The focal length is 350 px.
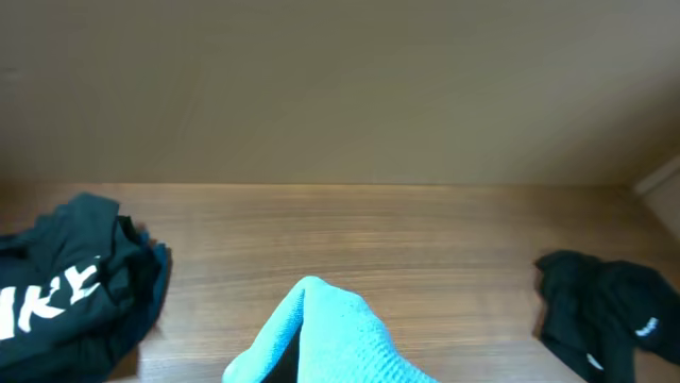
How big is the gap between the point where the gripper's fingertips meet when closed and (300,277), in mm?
587

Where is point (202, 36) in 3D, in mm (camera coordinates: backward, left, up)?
(-532, 215, 241)

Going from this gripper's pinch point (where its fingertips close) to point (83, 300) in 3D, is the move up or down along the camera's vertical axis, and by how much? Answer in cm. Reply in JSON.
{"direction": "down", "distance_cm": 11.9}

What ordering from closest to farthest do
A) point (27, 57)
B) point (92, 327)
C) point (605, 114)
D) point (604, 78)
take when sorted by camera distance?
point (92, 327) → point (27, 57) → point (604, 78) → point (605, 114)

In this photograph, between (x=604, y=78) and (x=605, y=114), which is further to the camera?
(x=605, y=114)

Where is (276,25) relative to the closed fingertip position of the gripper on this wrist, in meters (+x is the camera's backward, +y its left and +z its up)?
(-0.434, 0.098, 0.291)

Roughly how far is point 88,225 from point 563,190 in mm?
1074

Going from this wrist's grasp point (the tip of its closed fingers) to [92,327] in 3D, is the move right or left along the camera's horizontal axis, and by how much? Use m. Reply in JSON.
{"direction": "left", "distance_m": 0.349}

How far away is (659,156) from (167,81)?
1150 millimetres

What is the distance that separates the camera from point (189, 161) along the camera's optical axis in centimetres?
73.0

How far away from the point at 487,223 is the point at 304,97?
51.0 centimetres

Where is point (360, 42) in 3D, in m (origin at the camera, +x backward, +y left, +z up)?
(-0.563, -0.033, 0.246)

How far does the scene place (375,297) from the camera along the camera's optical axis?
653mm

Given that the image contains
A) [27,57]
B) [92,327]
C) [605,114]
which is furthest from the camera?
[605,114]

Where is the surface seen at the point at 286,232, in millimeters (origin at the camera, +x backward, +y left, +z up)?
(-725, 114, -84)

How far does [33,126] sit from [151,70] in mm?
270

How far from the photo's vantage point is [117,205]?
0.610 metres

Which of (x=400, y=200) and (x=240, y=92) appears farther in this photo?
(x=400, y=200)

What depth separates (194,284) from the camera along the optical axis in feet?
2.055

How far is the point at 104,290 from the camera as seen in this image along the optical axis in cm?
50.1

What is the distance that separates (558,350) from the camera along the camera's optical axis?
62.0cm

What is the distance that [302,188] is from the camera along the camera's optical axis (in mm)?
808

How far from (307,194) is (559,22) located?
1.884 ft

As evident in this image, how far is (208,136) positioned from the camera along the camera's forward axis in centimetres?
68.5

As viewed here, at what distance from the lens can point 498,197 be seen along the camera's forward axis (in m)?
0.868

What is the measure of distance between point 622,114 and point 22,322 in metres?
1.140

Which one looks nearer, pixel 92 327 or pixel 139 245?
pixel 92 327
